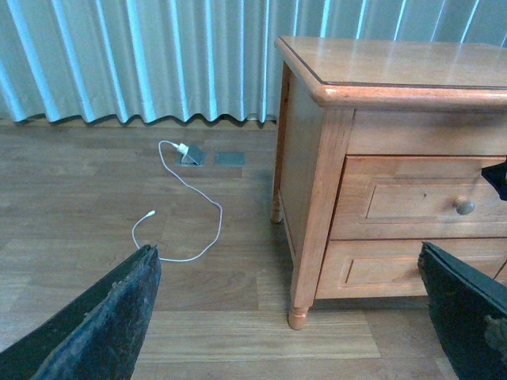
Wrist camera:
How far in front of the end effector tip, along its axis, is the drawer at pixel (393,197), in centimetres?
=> Approx. 31.8 cm.
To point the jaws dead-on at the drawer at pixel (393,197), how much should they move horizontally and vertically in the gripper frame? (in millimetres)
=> Go 196 mm right and 165 mm down.
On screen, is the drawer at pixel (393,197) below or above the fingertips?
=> The drawer at pixel (393,197) appears above the fingertips in the shot.
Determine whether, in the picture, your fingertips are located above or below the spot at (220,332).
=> In the picture, the fingertips are above the spot at (220,332).
